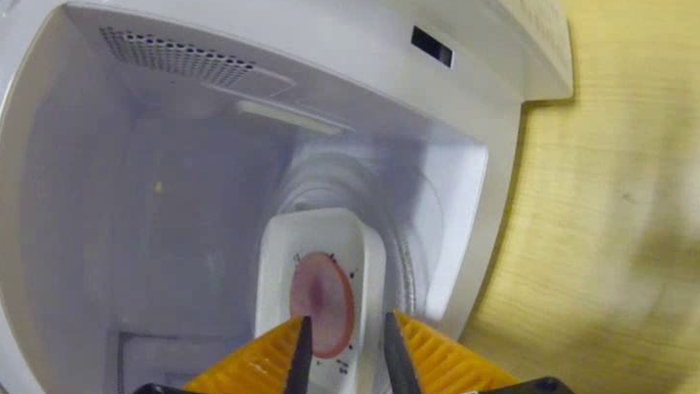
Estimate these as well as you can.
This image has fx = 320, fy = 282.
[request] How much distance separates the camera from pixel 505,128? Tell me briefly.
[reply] Roughly 145 mm.
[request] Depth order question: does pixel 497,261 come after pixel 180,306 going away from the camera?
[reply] No
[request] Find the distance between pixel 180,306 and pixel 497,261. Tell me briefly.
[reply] Best guess: 382 mm.
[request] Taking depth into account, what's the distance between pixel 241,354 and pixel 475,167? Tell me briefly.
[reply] Approximately 139 mm.
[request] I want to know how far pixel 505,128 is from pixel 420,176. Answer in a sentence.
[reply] It's about 56 mm.
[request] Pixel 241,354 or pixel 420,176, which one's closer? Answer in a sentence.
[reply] Pretty sure it's pixel 241,354.
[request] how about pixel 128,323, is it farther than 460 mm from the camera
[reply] No
